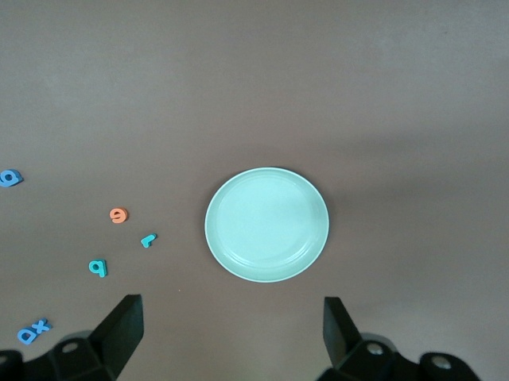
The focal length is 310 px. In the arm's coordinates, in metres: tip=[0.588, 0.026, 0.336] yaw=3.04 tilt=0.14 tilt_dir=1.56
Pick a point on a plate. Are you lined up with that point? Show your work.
Plate: pixel (267, 216)
Going straight down, the gripper lands at: (244, 176)
Gap right in the image ≈ 0.036 m
Gap up in the image ≈ -0.069 m
Image right, in the arm's axes = (cos(yaw), sin(yaw)) = (cos(3.04), sin(3.04)) = (-0.995, 0.101)
Image up, in the arm's axes = (-sin(yaw), cos(yaw)) = (-0.101, -0.995)
Move = gap right × image right + gap up × image up = 0.036 × (-0.995, 0.101) + (-0.069) × (-0.101, -0.995) = (-0.029, 0.072) m
Target = tip + move = (0.588, 0.026) + (-0.029, 0.072) = (0.559, 0.098) m
Length of the move = √((-0.029)² + 0.072²) = 0.078 m
Lined up (within 0.02 m)? 0.078 ≥ 0.02, so no
